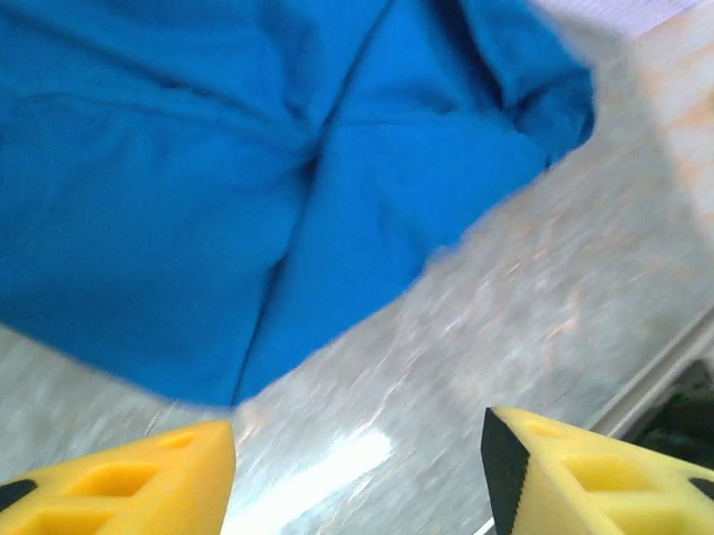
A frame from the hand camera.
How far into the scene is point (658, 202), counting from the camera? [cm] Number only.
51.1
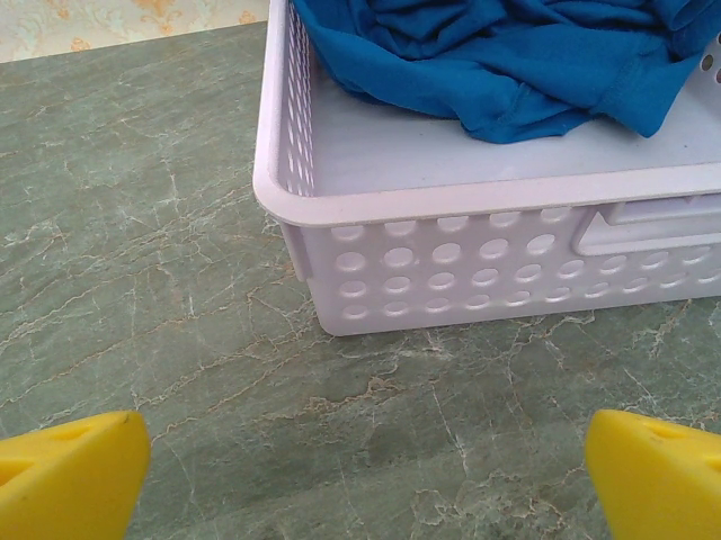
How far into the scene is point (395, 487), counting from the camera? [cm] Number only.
14.3
